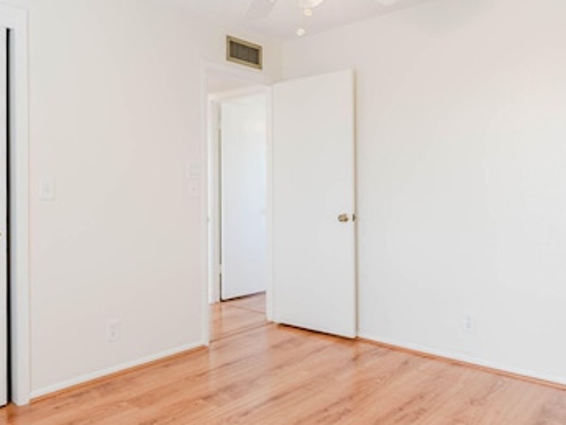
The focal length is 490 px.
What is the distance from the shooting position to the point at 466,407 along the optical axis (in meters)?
2.77

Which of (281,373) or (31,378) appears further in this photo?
(281,373)

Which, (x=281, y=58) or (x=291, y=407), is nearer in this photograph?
(x=291, y=407)

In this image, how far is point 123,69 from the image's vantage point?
2.96m

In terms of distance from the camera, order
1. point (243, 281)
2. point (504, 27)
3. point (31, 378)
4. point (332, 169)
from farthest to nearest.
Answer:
1. point (243, 281)
2. point (332, 169)
3. point (504, 27)
4. point (31, 378)

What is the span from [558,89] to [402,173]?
42.1 inches

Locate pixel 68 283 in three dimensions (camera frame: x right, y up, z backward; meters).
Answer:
(-1.24, -0.40, -2.76)

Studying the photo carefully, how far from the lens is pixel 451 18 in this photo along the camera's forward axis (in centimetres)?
330

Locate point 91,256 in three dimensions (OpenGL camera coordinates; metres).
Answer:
(-1.15, -0.26, -2.87)

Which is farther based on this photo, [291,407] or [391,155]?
[391,155]

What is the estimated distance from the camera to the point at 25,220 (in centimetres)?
253

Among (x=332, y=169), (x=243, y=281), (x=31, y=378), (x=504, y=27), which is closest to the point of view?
(x=31, y=378)

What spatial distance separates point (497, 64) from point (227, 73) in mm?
1861

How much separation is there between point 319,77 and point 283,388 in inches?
88.7

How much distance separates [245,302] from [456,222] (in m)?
2.42

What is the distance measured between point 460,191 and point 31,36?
2.78 metres

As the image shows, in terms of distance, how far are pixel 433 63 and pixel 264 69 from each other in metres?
1.35

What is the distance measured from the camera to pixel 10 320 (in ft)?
8.51

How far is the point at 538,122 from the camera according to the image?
9.99 feet

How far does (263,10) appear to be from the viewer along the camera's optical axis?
2299 mm

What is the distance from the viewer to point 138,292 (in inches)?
124

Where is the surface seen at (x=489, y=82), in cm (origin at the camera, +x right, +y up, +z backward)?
(129, 83, -320)

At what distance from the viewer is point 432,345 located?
140 inches
